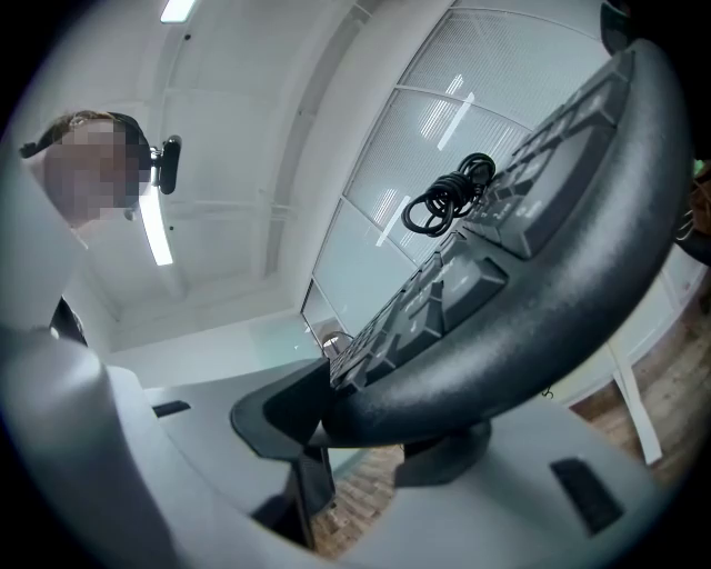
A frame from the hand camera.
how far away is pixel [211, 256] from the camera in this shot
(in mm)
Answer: around 2016 mm
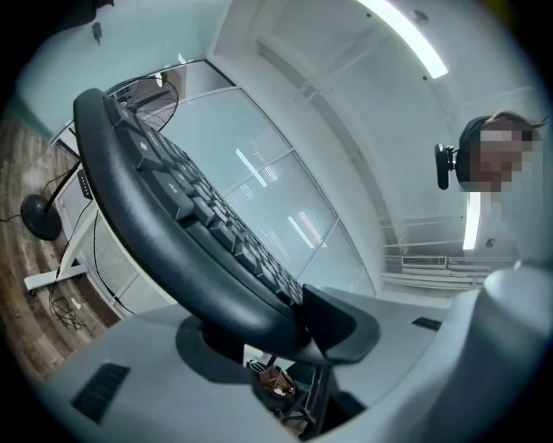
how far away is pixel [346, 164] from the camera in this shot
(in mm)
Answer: around 1890 mm
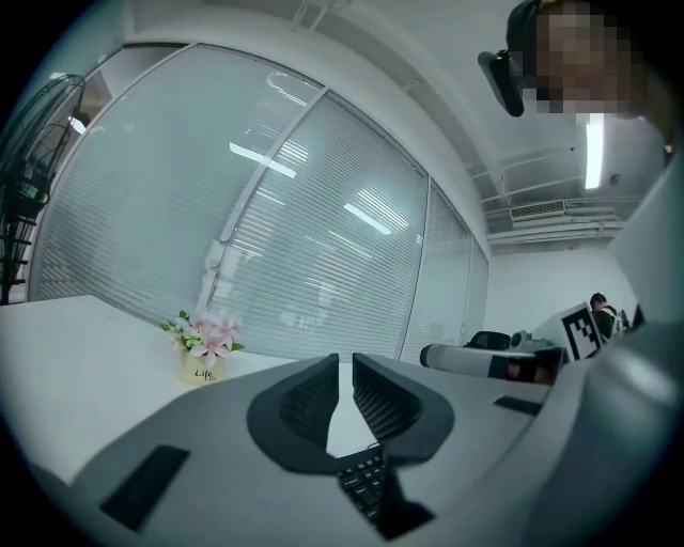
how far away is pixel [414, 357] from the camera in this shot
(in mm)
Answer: around 1022 mm
